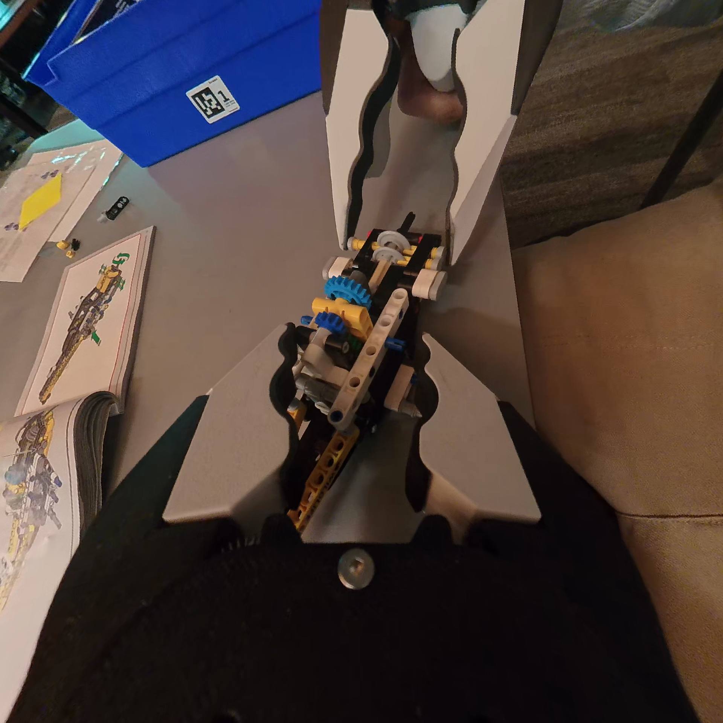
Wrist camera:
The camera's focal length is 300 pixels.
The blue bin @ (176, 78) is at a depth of 0.279 m.
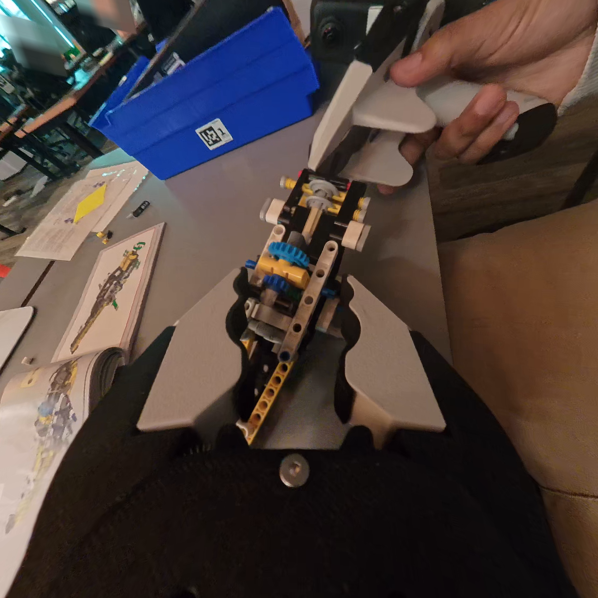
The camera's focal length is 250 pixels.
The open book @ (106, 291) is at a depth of 0.319 m.
